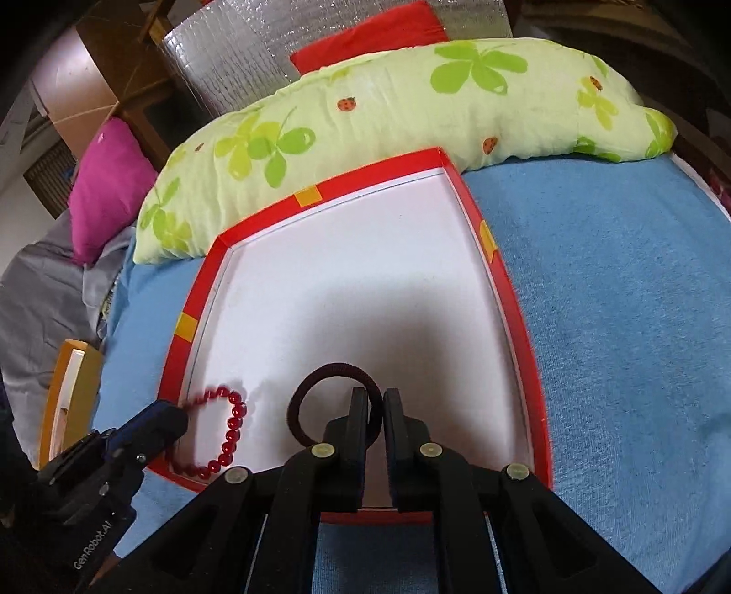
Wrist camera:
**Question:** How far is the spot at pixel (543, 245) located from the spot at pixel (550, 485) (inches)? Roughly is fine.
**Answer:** roughly 6 inches

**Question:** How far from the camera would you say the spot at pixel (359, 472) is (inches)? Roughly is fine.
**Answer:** roughly 3 inches

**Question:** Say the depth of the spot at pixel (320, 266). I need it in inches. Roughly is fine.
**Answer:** roughly 9 inches

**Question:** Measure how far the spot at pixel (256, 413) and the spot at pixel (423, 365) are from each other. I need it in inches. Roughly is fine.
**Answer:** roughly 5 inches

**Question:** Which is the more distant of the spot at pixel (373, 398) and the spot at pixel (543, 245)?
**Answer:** the spot at pixel (543, 245)

